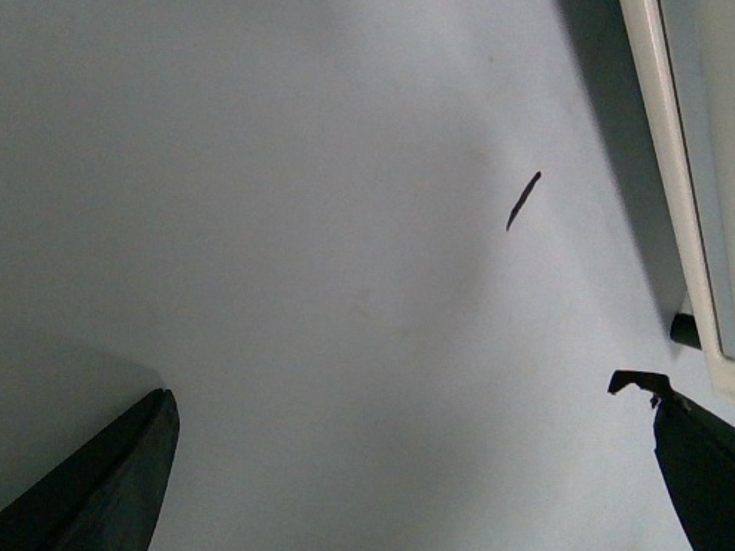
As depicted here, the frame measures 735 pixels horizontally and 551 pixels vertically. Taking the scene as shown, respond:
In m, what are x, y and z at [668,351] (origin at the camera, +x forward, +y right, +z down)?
(0.318, 0.160, 0.040)

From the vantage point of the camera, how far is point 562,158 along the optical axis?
18.0cm

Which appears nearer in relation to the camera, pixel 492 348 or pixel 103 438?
pixel 103 438

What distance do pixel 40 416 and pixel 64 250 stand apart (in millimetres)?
25

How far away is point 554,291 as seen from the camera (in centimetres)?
19.8

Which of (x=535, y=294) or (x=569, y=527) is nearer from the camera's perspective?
(x=535, y=294)

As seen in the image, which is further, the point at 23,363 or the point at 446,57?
the point at 446,57

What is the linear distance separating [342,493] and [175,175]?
0.279 ft

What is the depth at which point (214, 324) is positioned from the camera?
0.336ft

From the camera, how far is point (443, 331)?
15.5cm

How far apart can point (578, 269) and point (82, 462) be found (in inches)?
6.85

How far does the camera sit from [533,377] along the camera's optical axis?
0.202 meters

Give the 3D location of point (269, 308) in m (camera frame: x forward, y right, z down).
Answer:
(0.111, -0.018, 0.006)

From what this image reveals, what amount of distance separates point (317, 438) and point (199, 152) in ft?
0.219

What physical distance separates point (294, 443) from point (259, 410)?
14 millimetres

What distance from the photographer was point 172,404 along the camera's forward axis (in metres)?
0.097

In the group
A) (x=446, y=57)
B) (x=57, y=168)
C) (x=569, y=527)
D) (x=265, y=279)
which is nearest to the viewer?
(x=57, y=168)

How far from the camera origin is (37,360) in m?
0.083

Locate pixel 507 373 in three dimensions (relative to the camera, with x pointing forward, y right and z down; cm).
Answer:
(18.7, 4.3, 3.1)

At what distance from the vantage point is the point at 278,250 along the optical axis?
0.359 feet

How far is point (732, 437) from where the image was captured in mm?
86

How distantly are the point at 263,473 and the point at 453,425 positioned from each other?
2.70 inches

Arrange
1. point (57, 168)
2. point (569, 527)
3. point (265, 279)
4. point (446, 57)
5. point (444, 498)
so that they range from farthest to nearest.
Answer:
1. point (569, 527)
2. point (444, 498)
3. point (446, 57)
4. point (265, 279)
5. point (57, 168)
